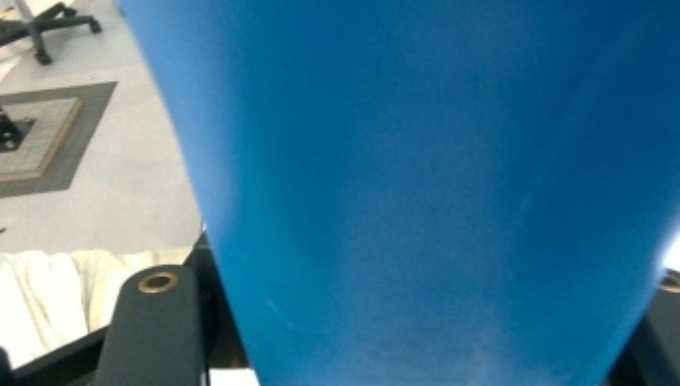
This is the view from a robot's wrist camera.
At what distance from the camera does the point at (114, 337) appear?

The camera is separated from the point at (114, 337) by 65 mm.

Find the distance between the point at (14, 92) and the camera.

From the lens, the point at (14, 92) is about 1957 mm away.

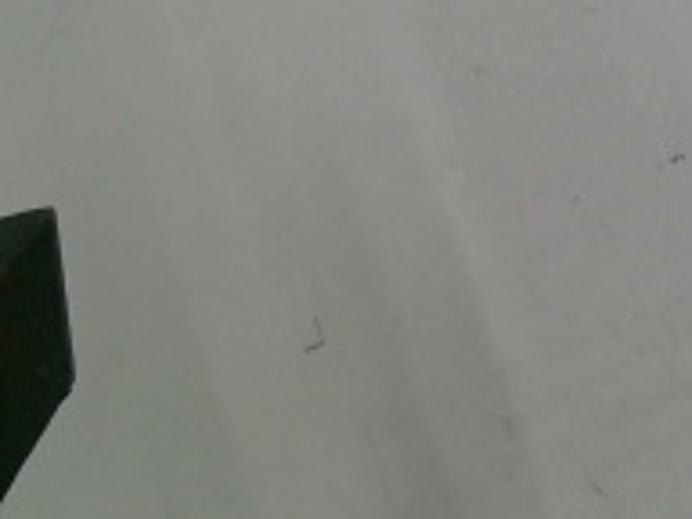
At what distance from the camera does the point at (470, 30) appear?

The camera is separated from the point at (470, 30) by 200 mm.

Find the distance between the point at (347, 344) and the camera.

From the lens, the point at (347, 344) is about 198 mm away.

